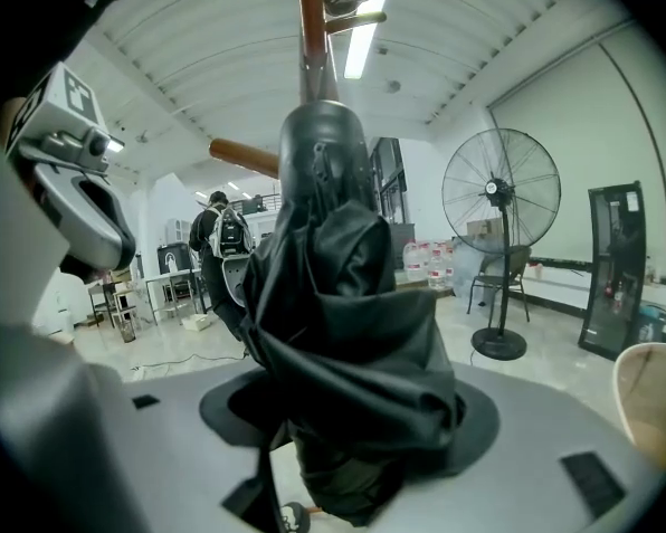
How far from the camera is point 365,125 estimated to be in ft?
7.422

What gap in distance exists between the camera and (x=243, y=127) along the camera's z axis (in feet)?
6.736

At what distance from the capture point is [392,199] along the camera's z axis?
17.166 feet

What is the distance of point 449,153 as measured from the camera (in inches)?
82.33

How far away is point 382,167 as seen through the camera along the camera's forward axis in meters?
5.570

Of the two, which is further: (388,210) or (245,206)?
(245,206)

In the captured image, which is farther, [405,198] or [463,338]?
[405,198]

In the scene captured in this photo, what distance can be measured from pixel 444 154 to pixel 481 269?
2168 millimetres

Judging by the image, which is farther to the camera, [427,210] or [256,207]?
[256,207]

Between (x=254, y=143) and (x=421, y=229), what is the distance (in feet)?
11.786

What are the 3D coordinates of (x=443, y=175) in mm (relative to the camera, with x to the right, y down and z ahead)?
(1883, -1598, 2396)

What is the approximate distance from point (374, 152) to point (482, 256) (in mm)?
6434

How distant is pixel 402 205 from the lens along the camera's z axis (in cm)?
460.2

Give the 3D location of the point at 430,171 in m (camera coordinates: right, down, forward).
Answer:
(1.832, -1.835, 2.684)

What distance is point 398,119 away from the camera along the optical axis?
7.304 ft

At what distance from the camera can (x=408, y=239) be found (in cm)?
294.0

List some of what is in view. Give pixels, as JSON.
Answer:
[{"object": "black fabric", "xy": [338, 311]}]

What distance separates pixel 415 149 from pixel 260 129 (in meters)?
3.025
